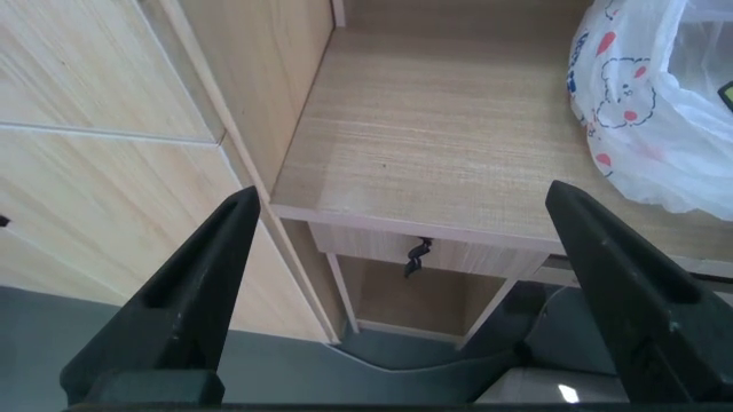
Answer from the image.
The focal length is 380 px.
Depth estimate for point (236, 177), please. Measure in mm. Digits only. 310
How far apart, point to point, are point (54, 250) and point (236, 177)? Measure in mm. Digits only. 418
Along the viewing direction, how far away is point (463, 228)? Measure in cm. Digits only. 34
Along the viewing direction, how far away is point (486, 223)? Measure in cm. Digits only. 34
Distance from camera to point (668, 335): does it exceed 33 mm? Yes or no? yes
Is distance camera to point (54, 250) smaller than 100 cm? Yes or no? yes
